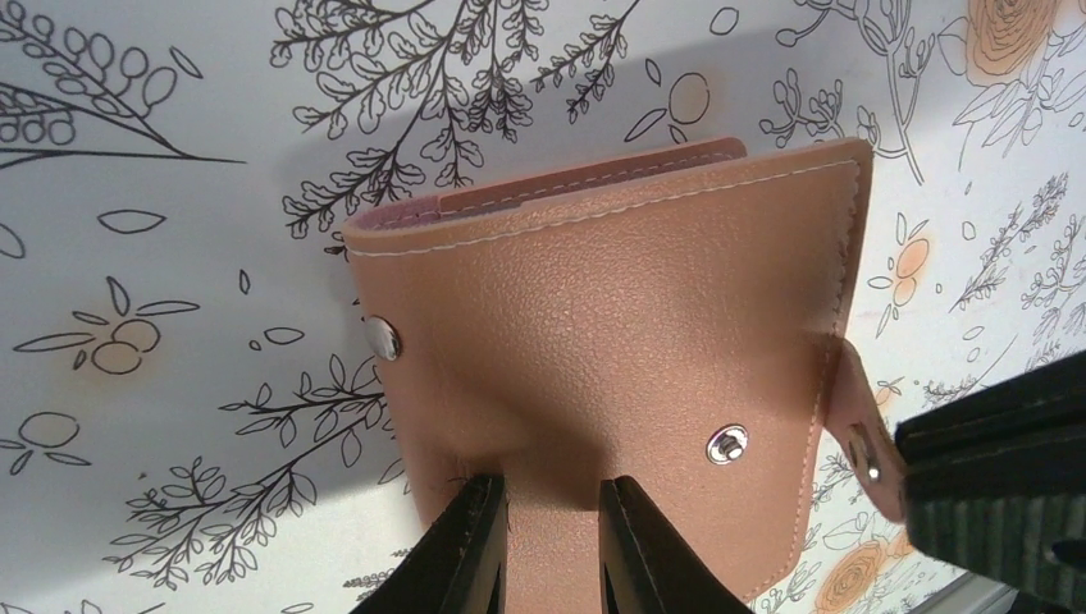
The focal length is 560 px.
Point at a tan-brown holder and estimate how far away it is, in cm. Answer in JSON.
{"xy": [612, 297], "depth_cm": 8.2}
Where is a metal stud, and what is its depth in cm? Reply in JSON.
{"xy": [382, 338], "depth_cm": 7.7}
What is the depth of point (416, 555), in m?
0.07
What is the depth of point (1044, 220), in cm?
17.5
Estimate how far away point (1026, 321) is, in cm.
19.8
